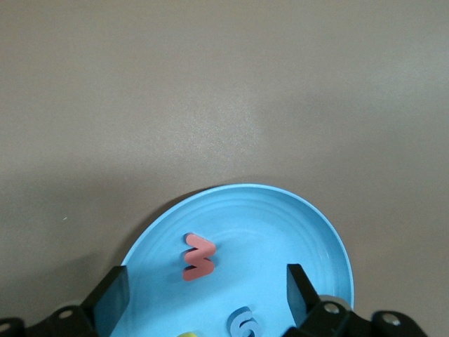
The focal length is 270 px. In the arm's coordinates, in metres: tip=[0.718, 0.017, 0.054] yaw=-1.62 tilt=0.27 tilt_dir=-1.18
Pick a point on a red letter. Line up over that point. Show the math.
Red letter: pixel (198, 257)
Going straight down, the gripper lands at: (196, 246)
Gap right in the image ≈ 0.001 m
Gap up in the image ≈ -0.008 m
Image right, in the arm's axes = (cos(yaw), sin(yaw)) = (cos(-1.62), sin(-1.62)) = (-0.049, -0.999)
Image up, in the arm's axes = (-sin(yaw), cos(yaw)) = (0.999, -0.049)
Move = gap right · image right + gap up · image up = 0.001 · (-0.049, -0.999) + (-0.008) · (0.999, -0.049) = (-0.008, -0.001) m
Target = tip + move = (0.718, 0.017) + (-0.008, -0.001) = (0.710, 0.016) m
Length of the move = √((-0.008)² + (-0.001)²) = 0.008 m
Lined up before the move (within 0.02 m)? 0.008 < 0.02, so yes
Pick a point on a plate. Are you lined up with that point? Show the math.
Plate: pixel (280, 232)
Going straight down, the gripper lands at: (196, 246)
Gap right in the image ≈ 0.073 m
Gap up in the image ≈ 0.006 m
Image right, in the arm's axes = (cos(yaw), sin(yaw)) = (cos(-1.62), sin(-1.62)) = (-0.049, -0.999)
Image up, in the arm's axes = (-sin(yaw), cos(yaw)) = (0.999, -0.049)
Move = gap right · image right + gap up · image up = 0.073 · (-0.049, -0.999) + 0.006 · (0.999, -0.049) = (0.002, -0.073) m
Target = tip + move = (0.718, 0.017) + (0.002, -0.073) = (0.720, -0.056) m
Length of the move = √(0.002² + (-0.073)²) = 0.073 m
Lined up (within 0.02 m)? 0.073 ≥ 0.02, so no
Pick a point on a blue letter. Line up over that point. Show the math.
Blue letter: pixel (243, 324)
Going straight down, the gripper lands at: (196, 246)
Gap right in the image ≈ 0.037 m
Gap up in the image ≈ -0.066 m
Image right, in the arm's axes = (cos(yaw), sin(yaw)) = (cos(-1.62), sin(-1.62)) = (-0.049, -0.999)
Image up, in the arm's axes = (-sin(yaw), cos(yaw)) = (0.999, -0.049)
Move = gap right · image right + gap up · image up = 0.037 · (-0.049, -0.999) + (-0.066) · (0.999, -0.049) = (-0.068, -0.034) m
Target = tip + move = (0.718, 0.017) + (-0.068, -0.034) = (0.650, -0.017) m
Length of the move = √((-0.068)² + (-0.034)²) = 0.076 m
Lined up before the move (within 0.02 m)? 0.076 ≥ 0.02, so no
